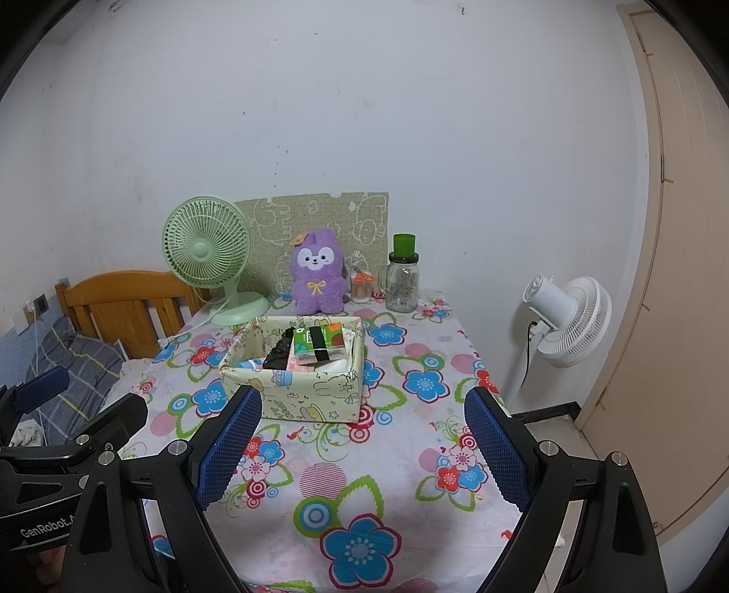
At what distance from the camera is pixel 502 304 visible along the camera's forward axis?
839 mm

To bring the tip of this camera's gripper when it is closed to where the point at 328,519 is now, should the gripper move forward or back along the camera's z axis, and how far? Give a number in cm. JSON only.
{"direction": "forward", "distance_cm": 12.5}

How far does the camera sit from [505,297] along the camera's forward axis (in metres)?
0.829

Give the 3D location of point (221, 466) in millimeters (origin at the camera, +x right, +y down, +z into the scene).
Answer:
(-46, 50, 74)

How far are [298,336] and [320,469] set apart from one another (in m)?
0.189

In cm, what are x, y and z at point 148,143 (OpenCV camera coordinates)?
(-66.8, -52.8, 56.1)

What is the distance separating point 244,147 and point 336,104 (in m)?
0.270

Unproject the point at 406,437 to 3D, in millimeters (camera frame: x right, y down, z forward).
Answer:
(62, 174, 362)

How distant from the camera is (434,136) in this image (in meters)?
0.617

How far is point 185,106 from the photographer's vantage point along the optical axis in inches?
20.70

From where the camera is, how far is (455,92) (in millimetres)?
550

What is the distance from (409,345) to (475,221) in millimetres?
428

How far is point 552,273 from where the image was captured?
2.592 ft

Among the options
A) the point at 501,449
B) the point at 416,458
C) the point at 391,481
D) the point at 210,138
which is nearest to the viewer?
the point at 501,449

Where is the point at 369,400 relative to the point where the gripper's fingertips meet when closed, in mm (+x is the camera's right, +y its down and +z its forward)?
(10, 103, 302)

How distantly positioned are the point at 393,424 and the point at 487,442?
31.8cm

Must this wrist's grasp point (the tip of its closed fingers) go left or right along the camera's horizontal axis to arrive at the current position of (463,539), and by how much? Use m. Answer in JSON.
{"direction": "right", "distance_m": 0.110}

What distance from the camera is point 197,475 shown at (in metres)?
0.061

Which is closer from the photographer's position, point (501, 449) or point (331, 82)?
point (501, 449)

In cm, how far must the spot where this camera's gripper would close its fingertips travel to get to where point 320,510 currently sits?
23.8

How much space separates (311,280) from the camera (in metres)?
0.669

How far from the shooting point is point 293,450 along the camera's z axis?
0.343 meters

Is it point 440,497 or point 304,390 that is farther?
point 304,390

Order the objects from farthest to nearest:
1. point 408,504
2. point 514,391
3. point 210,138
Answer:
point 514,391, point 210,138, point 408,504

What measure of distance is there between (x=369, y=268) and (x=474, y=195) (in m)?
0.368

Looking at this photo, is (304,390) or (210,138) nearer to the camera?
(304,390)

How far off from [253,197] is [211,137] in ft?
0.761
